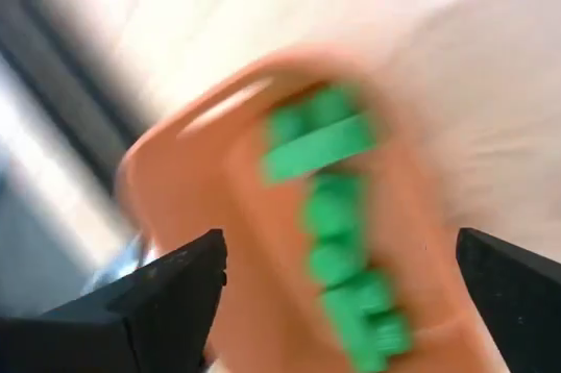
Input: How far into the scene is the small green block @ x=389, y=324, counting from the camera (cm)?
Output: 21.1
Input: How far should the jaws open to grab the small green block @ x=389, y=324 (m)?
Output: 0.023
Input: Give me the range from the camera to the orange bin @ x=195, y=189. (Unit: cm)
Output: 21.3
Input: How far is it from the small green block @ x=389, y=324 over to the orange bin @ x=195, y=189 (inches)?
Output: 5.9
